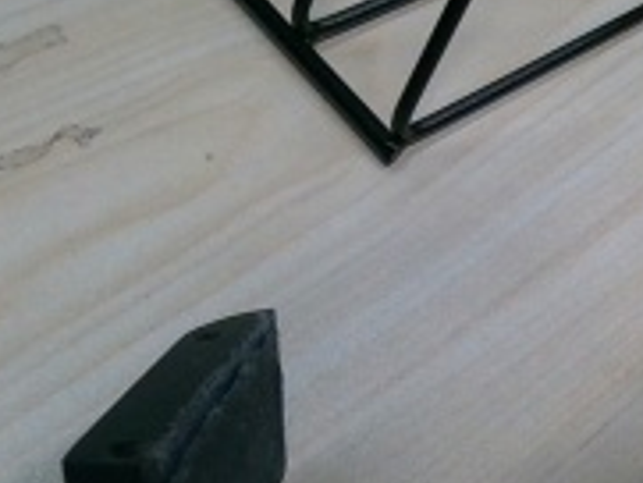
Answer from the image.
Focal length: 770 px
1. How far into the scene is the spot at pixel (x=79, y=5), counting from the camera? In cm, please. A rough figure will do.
18 centimetres.
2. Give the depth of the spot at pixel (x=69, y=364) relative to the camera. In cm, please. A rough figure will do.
13 centimetres.
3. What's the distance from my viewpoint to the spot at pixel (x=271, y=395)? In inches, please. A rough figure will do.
4 inches.
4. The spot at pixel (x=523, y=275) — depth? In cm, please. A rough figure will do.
14 centimetres.
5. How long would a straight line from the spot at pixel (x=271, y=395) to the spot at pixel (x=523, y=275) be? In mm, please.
64 millimetres.
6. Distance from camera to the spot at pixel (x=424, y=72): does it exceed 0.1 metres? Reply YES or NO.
YES.
